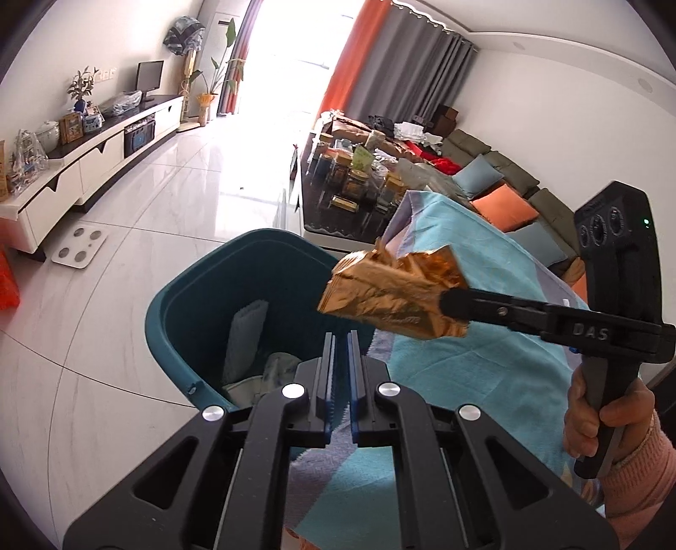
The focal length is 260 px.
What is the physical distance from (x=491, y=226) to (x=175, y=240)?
1.24 metres

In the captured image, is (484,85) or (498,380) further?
(484,85)

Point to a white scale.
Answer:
[78, 250]

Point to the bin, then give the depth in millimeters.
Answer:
(177, 321), 185 millimeters

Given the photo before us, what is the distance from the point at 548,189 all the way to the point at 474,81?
6.770 ft

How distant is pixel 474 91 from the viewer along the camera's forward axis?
2492 mm

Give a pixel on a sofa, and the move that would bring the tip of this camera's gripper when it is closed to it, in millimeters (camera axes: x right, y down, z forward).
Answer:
(515, 172), offset (1519, -898, 1634)

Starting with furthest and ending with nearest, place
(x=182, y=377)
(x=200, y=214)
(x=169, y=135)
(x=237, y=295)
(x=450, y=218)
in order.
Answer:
(x=169, y=135) > (x=200, y=214) > (x=450, y=218) > (x=237, y=295) > (x=182, y=377)

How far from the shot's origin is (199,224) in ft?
3.91

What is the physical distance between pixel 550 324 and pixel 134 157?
2120mm

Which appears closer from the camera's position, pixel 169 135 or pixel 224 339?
pixel 224 339

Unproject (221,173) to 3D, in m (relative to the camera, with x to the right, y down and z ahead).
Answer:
(-0.865, -0.711, 1.640)

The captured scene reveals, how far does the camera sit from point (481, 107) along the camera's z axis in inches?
94.74

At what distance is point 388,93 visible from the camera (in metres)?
2.83

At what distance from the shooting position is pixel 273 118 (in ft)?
9.86

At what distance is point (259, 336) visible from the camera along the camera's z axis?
1.059 feet

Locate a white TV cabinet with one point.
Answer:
[97, 160]

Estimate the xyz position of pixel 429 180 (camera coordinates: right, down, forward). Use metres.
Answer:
(0.390, -0.407, 1.058)

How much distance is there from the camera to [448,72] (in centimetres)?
258.2

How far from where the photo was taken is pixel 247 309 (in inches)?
10.99

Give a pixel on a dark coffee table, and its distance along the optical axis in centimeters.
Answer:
(329, 220), 85.5 centimeters

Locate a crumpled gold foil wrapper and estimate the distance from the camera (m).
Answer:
[392,291], 0.144 m

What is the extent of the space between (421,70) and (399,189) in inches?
118.69
